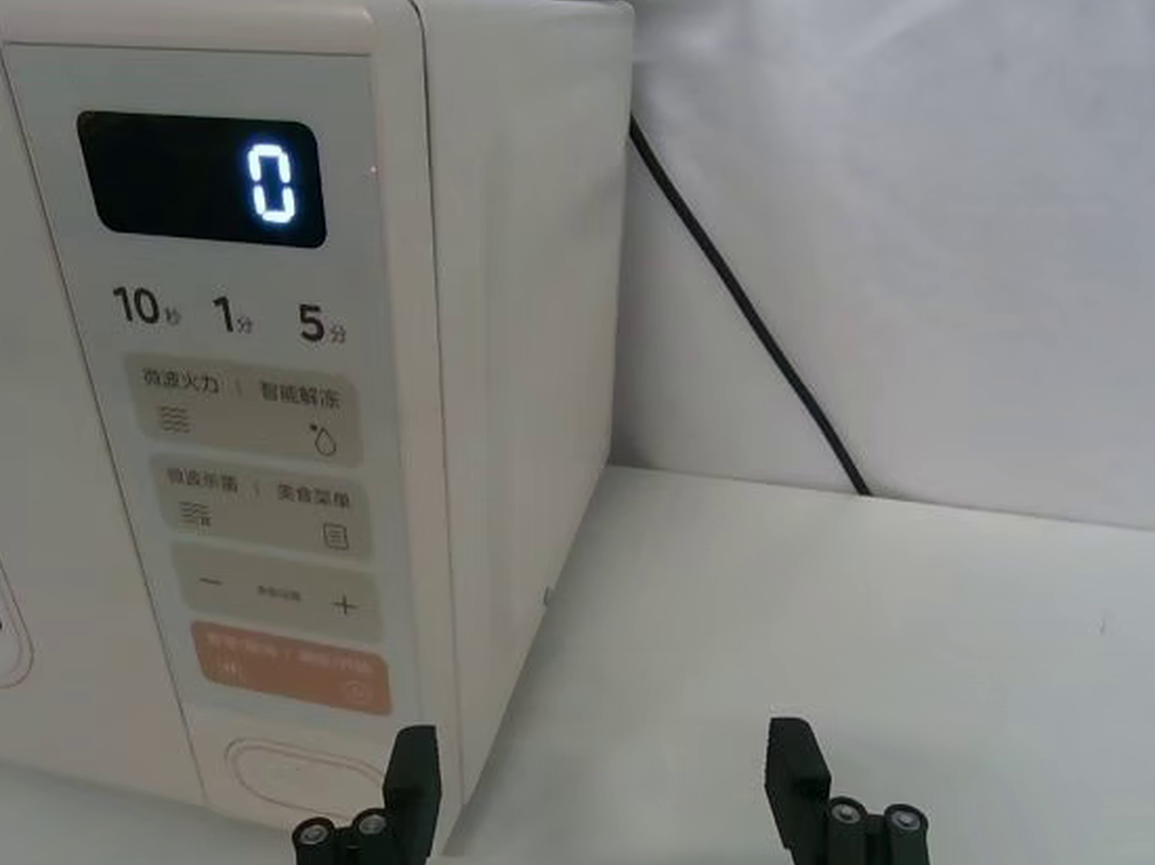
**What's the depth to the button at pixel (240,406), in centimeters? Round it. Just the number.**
19

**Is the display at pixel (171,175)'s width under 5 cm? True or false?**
True

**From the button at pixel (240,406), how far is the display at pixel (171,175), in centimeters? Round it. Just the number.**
5

